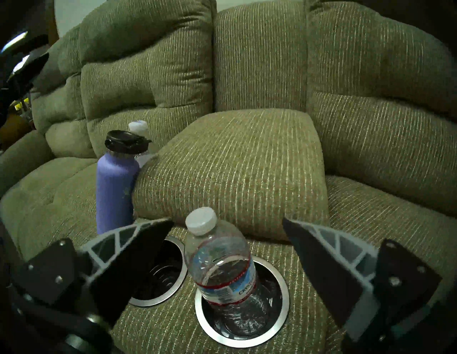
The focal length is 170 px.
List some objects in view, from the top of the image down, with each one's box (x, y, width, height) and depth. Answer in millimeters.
- clear plastic water bottle: [128, 120, 31, 48]; 328 mm
- purple water bottle: [96, 130, 54, 104]; 270 mm
- clear plastic water bottle: [185, 207, 85, 130]; 141 mm

